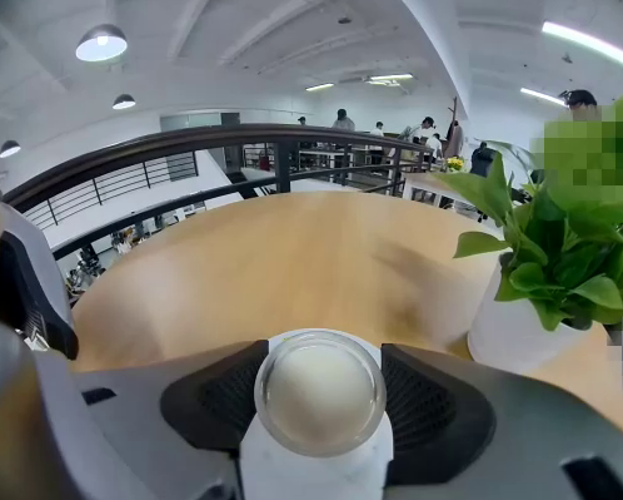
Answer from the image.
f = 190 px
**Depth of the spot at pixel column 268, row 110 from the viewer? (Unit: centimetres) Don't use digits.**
five hundred eight centimetres

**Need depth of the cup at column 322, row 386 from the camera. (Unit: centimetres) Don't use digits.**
seven centimetres

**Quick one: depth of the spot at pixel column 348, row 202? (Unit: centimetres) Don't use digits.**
fifty-five centimetres

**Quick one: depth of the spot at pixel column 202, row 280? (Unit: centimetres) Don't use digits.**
twenty-five centimetres

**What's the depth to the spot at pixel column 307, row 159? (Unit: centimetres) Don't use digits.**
four hundred fifty-eight centimetres

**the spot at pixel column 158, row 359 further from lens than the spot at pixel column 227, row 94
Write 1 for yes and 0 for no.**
0

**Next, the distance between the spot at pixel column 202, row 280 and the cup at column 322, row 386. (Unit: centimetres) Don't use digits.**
twenty-five centimetres

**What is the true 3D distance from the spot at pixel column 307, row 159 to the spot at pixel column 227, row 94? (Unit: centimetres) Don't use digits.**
three hundred thirty-two centimetres

